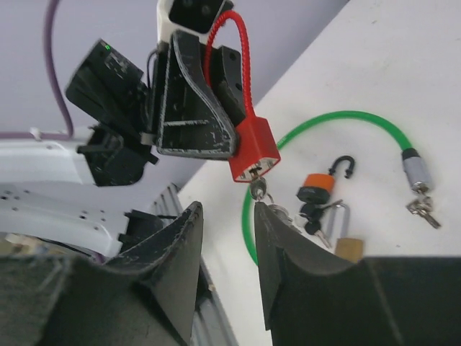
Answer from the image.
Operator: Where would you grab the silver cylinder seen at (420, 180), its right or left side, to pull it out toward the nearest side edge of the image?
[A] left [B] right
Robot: B
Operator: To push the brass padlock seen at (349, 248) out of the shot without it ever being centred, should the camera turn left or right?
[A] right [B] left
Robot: B
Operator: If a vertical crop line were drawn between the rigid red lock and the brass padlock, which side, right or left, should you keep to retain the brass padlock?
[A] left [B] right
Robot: B
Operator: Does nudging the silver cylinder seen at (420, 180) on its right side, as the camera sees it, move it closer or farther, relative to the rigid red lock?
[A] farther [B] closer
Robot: B
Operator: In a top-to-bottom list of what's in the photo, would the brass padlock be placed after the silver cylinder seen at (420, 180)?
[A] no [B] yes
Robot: B
